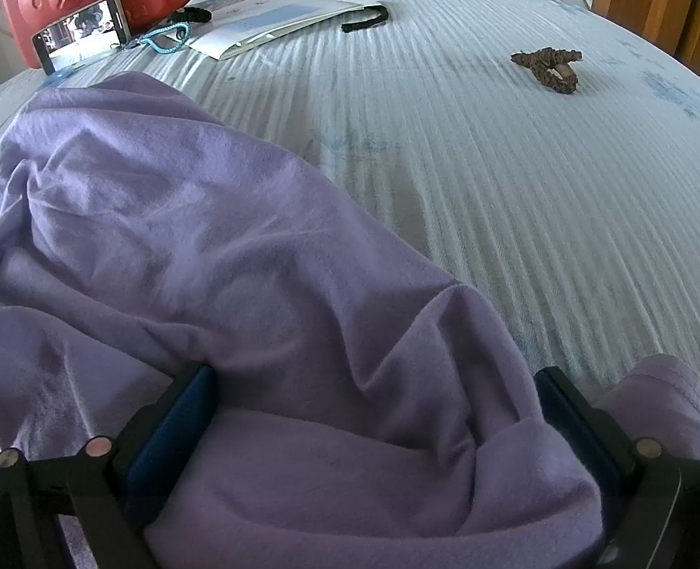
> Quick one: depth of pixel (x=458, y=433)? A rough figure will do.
9 cm.
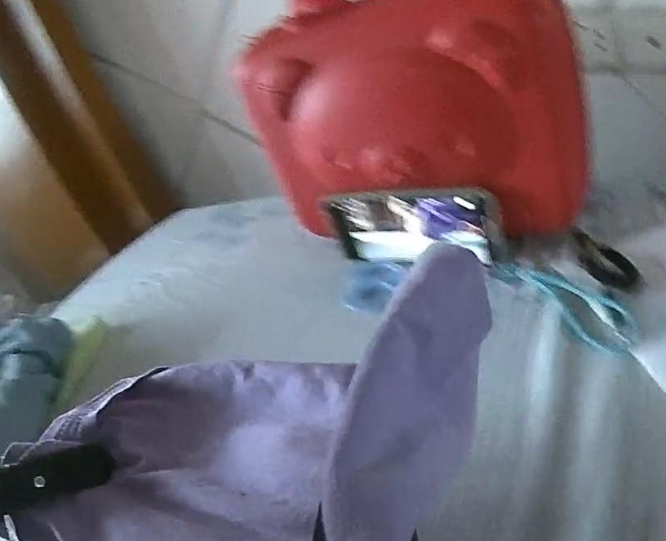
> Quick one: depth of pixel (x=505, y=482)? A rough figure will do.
27 cm.
